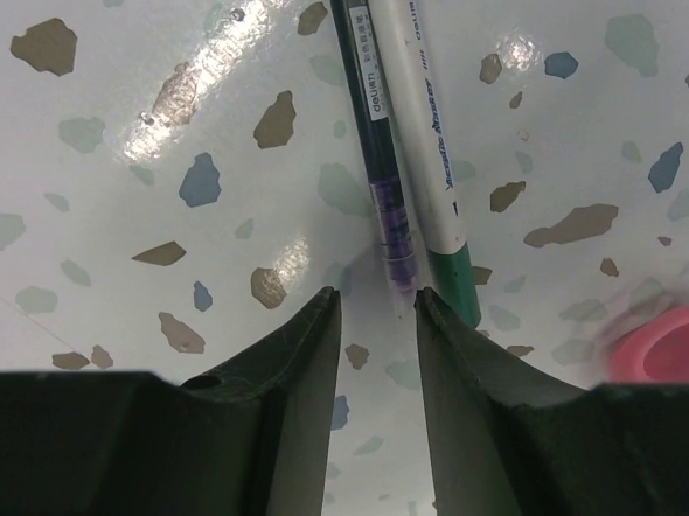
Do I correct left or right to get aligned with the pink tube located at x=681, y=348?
From what I can see, right.
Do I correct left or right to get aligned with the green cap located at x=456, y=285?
From what I can see, right.
